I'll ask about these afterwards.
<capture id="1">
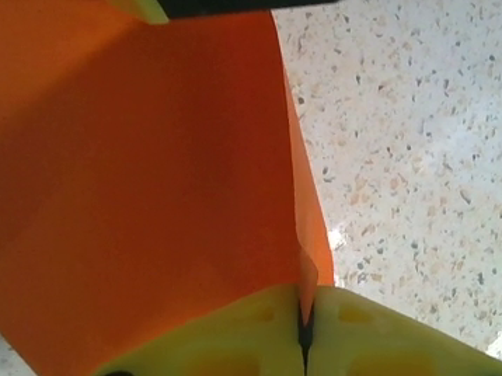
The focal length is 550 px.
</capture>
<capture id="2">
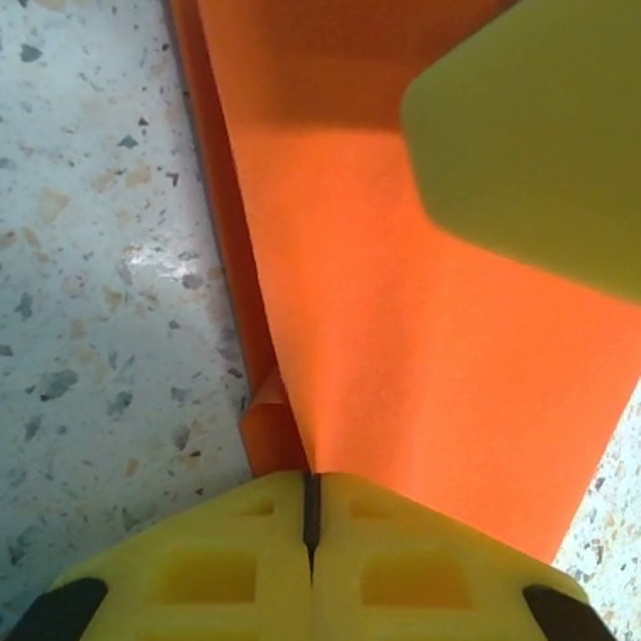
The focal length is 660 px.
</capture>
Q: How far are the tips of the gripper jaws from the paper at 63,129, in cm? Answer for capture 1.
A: 7.2
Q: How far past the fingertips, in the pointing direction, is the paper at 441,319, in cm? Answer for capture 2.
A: 2.2
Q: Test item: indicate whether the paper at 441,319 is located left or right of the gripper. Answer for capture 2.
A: right
